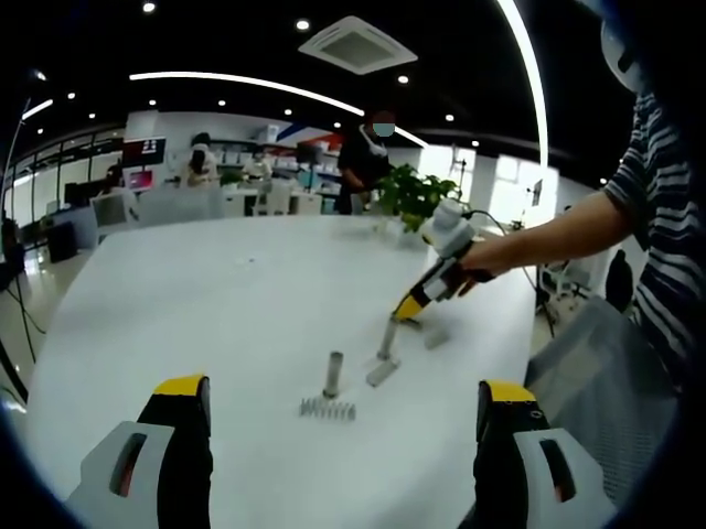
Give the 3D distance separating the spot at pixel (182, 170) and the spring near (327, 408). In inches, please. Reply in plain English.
The distance of the spot at pixel (182, 170) from the spring near (327, 408) is about 97.8 inches.
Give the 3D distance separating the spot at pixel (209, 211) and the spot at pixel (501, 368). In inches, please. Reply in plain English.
The distance of the spot at pixel (209, 211) from the spot at pixel (501, 368) is about 50.6 inches.
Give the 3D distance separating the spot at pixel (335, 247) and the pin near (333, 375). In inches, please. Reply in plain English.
The distance of the spot at pixel (335, 247) from the pin near (333, 375) is about 22.7 inches.
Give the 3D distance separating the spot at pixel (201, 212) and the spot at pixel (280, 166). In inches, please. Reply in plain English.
The distance of the spot at pixel (201, 212) from the spot at pixel (280, 166) is about 169.7 inches.
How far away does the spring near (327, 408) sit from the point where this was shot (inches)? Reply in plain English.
From the lens, the spring near (327, 408) is about 8.1 inches away.
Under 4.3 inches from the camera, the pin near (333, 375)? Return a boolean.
False
